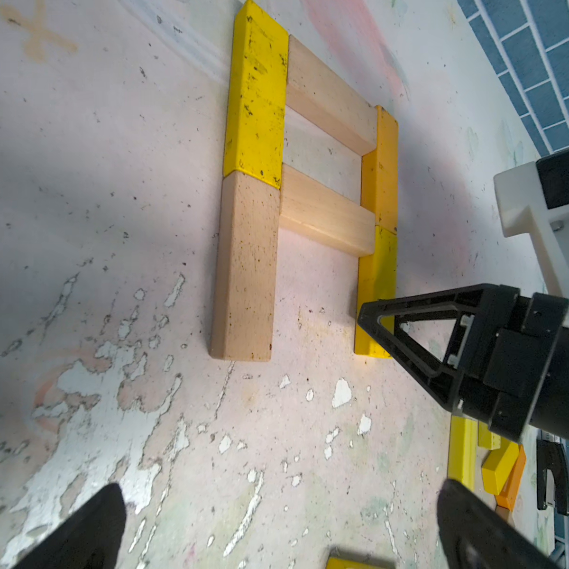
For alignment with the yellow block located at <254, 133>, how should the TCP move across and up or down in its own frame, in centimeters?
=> Left: 1.4 centimeters, then up: 8.7 centimeters
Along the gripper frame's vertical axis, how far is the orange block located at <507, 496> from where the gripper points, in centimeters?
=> Down: 28.4 centimeters
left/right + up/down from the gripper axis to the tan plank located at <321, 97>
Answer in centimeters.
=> Right: 2.6 centimeters, then up: 10.6 centimeters
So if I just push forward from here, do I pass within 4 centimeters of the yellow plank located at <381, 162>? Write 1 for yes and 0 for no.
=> 0
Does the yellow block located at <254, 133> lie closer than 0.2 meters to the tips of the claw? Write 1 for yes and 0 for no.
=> 1
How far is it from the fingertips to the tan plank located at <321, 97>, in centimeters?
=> About 20.7 centimeters
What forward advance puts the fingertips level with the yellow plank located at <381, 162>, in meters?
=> About 0.202 meters
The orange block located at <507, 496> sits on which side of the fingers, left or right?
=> Right
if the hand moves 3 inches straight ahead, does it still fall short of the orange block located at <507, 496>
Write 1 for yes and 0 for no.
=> 1
